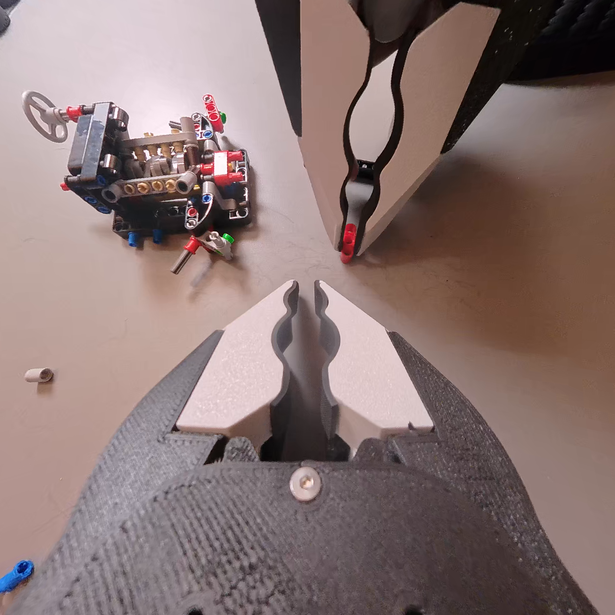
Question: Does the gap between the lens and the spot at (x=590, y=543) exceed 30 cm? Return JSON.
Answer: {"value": false}

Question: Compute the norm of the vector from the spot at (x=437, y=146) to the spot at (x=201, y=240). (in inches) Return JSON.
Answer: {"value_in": 5.0}

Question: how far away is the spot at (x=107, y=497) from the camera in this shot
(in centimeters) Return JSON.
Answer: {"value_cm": 5.1}

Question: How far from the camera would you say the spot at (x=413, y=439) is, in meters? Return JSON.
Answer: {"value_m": 0.062}

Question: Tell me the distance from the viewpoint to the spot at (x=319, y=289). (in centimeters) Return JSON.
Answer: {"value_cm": 12.2}

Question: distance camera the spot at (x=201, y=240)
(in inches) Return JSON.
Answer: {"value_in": 5.9}

